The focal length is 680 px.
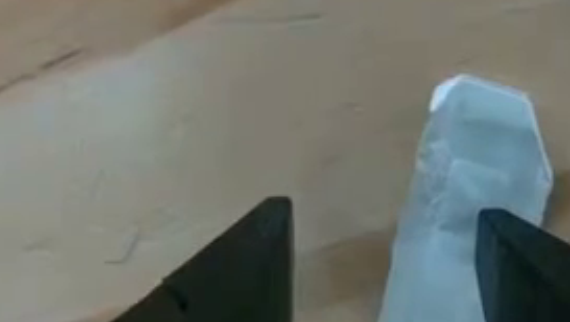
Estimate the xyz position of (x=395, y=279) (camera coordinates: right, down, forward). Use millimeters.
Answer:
(19, 20, 117)

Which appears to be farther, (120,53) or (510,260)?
(120,53)

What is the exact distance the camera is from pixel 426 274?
115 millimetres

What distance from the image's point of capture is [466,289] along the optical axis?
0.114m

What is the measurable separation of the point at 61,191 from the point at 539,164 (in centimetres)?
8.4

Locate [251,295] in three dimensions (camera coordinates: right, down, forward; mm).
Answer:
(-4, 15, 77)

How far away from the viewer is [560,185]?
102 millimetres

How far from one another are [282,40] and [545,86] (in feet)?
0.132

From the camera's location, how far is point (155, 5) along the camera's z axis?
0.107m

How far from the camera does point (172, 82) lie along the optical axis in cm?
11.2

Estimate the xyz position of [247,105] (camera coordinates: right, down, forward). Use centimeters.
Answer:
(-0.6, -0.9, 11.1)

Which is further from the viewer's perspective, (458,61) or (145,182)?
(145,182)

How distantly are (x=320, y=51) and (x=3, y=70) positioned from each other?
57 millimetres

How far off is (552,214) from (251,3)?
57mm

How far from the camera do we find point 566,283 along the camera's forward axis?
3.05 inches

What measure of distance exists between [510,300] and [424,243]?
0.023 meters

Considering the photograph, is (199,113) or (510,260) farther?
(199,113)

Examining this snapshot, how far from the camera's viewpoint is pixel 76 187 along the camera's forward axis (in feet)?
0.414

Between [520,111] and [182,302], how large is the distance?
5.7cm

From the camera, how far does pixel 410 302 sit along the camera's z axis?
11.8 cm

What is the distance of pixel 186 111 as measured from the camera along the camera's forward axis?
114mm
